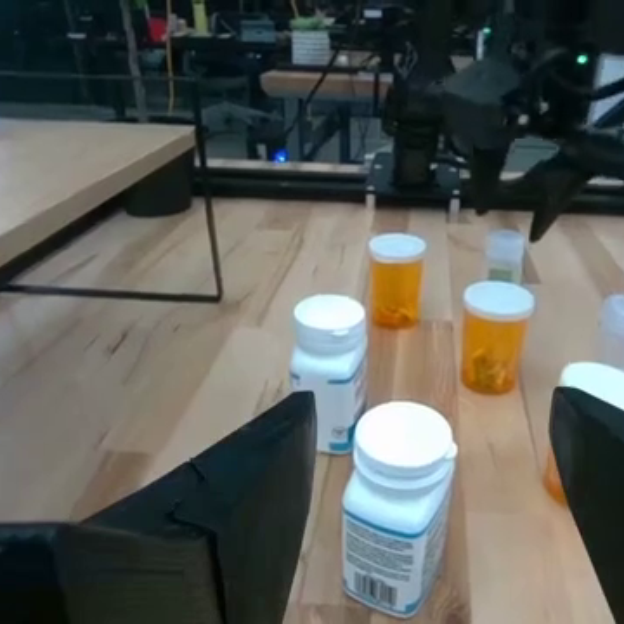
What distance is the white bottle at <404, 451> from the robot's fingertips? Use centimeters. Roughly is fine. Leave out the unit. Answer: 11
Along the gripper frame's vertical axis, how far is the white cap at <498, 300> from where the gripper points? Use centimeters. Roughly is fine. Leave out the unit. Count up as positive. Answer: -6
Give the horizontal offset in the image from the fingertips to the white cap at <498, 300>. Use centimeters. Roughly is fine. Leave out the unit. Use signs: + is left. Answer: -6
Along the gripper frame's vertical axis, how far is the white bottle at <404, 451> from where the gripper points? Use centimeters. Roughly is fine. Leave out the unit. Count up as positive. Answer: -7
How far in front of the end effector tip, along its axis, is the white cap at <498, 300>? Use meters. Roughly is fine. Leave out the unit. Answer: 0.25
